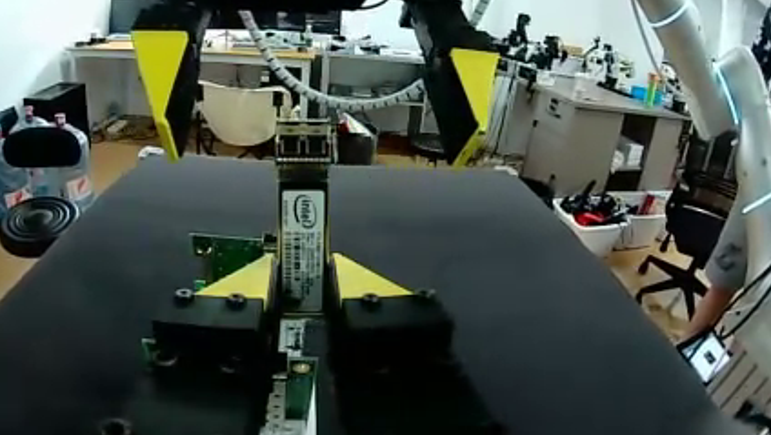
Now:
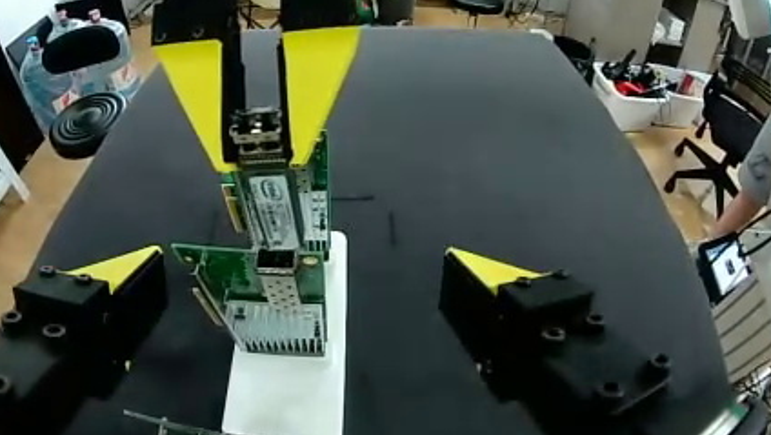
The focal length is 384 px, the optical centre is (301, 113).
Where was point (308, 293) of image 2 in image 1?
[292, 407]
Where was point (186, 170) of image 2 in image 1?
[143, 283]
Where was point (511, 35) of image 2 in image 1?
[475, 171]
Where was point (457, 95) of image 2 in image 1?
[425, 230]
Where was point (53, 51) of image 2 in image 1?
[15, 142]
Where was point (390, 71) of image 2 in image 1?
[357, 207]
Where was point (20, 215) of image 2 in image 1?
out of view
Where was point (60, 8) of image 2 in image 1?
[28, 103]
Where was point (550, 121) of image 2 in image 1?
[518, 249]
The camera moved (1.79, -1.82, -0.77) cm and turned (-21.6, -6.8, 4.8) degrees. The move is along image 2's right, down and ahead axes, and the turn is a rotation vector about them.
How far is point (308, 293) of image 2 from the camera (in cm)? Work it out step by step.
In image 1: (292, 407)
Lens distortion: too large to triangulate
Depth by eye: about 16.5 cm
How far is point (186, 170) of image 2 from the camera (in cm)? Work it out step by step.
In image 1: (143, 283)
Lens distortion: too large to triangulate
Depth by eye: about 40.2 cm
